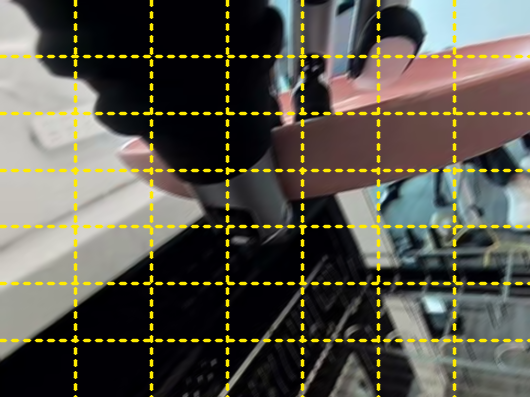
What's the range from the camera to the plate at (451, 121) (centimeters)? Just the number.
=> 9
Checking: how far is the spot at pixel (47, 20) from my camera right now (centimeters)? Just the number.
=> 5
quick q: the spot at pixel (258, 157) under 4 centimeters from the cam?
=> no
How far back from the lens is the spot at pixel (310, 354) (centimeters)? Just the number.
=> 52
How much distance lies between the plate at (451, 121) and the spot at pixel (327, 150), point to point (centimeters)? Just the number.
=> 3
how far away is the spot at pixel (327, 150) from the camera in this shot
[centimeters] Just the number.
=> 9
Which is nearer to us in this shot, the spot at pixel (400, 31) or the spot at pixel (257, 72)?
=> spot at pixel (257, 72)
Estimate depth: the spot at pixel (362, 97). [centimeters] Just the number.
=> 25
